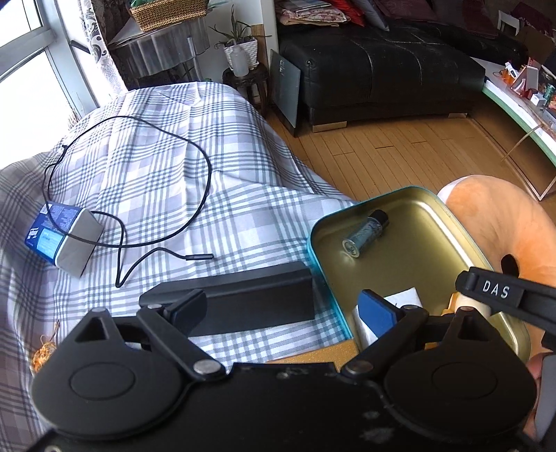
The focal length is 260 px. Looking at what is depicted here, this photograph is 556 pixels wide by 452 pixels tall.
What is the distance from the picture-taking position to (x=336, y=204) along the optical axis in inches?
13.96

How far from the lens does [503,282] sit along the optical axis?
11.5 centimetres

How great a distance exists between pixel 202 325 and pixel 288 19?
123.8cm

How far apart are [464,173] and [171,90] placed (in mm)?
1129

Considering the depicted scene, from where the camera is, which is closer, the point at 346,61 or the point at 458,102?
the point at 346,61

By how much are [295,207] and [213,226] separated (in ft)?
0.38

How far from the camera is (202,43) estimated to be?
0.70m

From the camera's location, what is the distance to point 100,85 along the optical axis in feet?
2.90

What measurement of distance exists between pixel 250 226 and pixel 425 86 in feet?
3.52

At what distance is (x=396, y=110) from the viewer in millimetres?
1014

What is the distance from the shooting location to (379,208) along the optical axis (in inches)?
13.75

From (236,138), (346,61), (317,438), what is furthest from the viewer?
(346,61)

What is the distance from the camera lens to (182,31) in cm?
59.7

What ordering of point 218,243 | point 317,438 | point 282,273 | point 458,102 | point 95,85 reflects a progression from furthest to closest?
point 458,102 → point 95,85 → point 218,243 → point 282,273 → point 317,438

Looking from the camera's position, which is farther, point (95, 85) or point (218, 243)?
point (95, 85)

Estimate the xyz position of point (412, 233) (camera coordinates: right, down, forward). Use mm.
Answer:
(179, 6, 334)

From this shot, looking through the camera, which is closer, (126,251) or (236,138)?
(126,251)

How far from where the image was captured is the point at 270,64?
40.34 inches

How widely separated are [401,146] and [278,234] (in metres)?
0.91

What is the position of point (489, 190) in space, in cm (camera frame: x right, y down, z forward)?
(35.8, -6.7, 34.6)

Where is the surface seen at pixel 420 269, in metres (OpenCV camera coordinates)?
(0.176, 0.053, 0.302)

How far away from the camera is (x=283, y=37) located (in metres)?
0.94

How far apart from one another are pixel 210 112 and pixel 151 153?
15.5 centimetres
